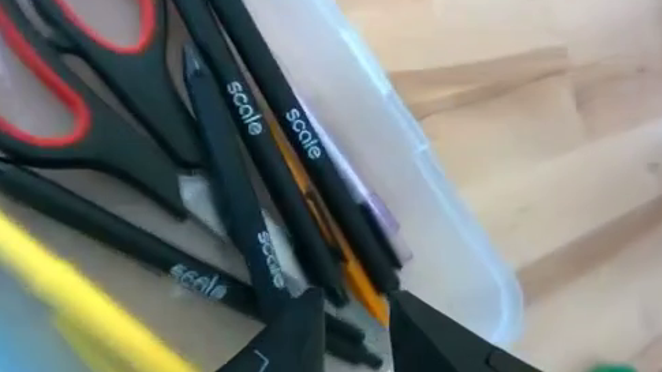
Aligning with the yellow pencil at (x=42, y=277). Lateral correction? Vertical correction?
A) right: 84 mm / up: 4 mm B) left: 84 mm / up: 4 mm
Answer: B
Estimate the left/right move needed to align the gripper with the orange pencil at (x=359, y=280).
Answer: Right: 5 mm.
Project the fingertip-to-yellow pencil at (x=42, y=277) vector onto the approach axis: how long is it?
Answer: 10 mm.
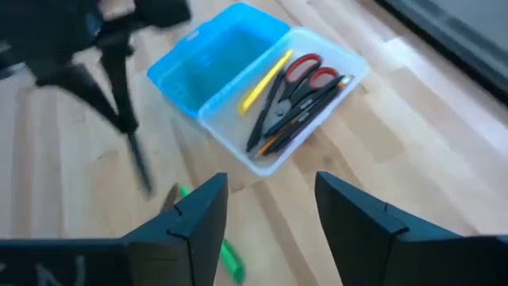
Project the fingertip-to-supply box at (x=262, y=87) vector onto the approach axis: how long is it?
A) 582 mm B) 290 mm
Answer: B
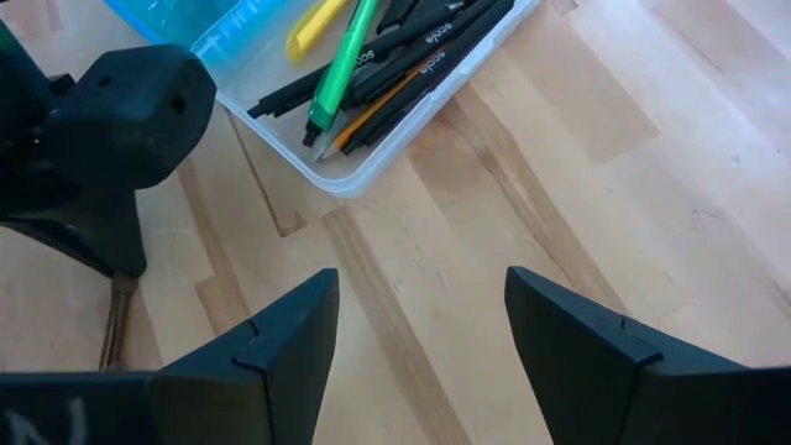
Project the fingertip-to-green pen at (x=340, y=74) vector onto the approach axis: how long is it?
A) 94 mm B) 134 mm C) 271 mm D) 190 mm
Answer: B
